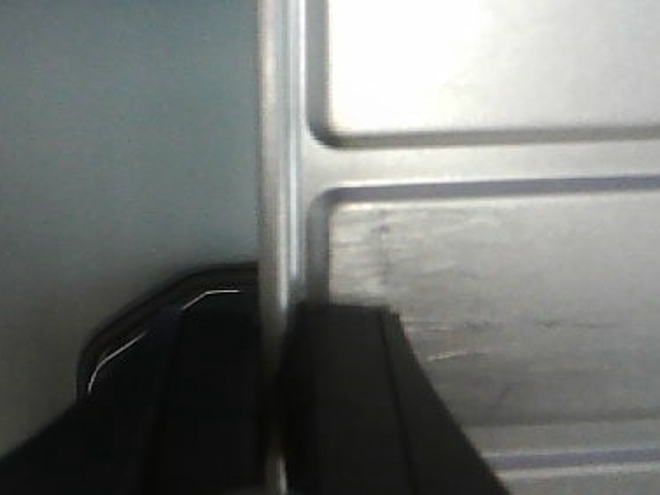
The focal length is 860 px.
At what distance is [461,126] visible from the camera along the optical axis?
12.7 centimetres

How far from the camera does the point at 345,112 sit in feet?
0.40

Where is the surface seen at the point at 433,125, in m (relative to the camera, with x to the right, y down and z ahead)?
(0.015, -0.018, 0.126)

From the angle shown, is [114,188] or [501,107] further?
[114,188]

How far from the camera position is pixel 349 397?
0.311 ft

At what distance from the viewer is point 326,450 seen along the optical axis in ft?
0.28

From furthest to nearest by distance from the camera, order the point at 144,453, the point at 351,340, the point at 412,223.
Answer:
the point at 412,223 > the point at 351,340 > the point at 144,453

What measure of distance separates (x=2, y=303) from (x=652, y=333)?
2.833ft

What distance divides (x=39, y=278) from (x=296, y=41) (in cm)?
84.8

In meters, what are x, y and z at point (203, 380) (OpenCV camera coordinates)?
(-0.014, 0.015, 0.098)

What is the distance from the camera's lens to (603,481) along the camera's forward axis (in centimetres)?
14.9

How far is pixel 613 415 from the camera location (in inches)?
5.74

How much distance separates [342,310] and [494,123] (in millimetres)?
37

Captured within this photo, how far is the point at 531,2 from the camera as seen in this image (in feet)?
0.41

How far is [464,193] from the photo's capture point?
0.427 ft

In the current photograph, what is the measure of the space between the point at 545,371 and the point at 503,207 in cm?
2.8

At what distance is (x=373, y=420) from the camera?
91 mm

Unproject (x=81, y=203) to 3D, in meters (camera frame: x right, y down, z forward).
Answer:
(-0.261, -0.046, 0.892)

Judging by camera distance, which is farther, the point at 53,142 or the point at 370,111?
the point at 53,142

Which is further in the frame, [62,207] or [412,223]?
[62,207]

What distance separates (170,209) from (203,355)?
0.82m

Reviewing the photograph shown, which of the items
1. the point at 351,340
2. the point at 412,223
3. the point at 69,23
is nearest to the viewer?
the point at 351,340

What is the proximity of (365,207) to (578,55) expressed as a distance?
0.04 m
